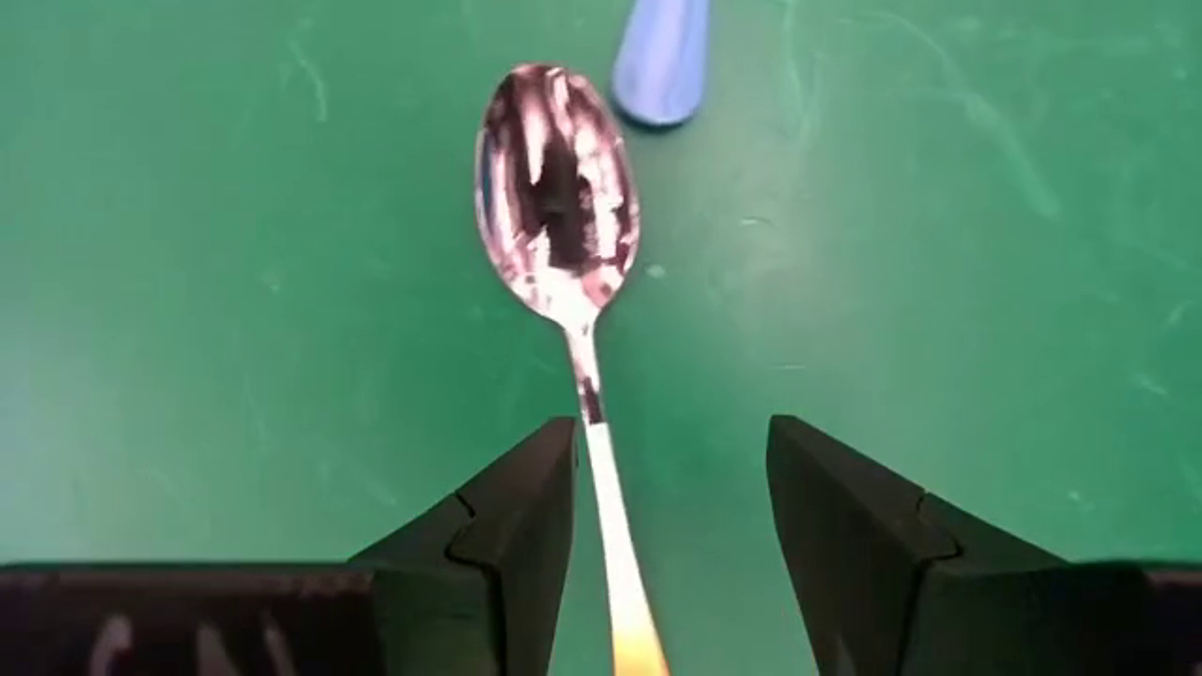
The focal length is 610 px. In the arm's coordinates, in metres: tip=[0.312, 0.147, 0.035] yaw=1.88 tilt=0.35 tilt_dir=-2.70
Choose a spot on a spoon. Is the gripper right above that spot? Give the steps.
Spoon: pixel (556, 199)
Where the gripper would land: (659, 418)
Error right in the image ≈ -0.022 m
Error up in the image ≈ 0.048 m
Image right, in the arm's axes = (cos(yaw), sin(yaw)) = (cos(1.88), sin(1.88)) = (-0.304, 0.953)
Image up, in the arm's axes = (-sin(yaw), cos(yaw)) = (-0.953, -0.304)
Move = error right · image right + error up · image up = -0.022 · (-0.304, 0.953) + 0.048 · (-0.953, -0.304) = (-0.039, -0.036) m
Goal = tip + move = (0.312, 0.147) + (-0.039, -0.036) = (0.273, 0.111) m
Length of the move = √((-0.039)² + (-0.036)²) = 0.053 m
Lined up (within 0.02 m)? 0.053 ≥ 0.02, so no
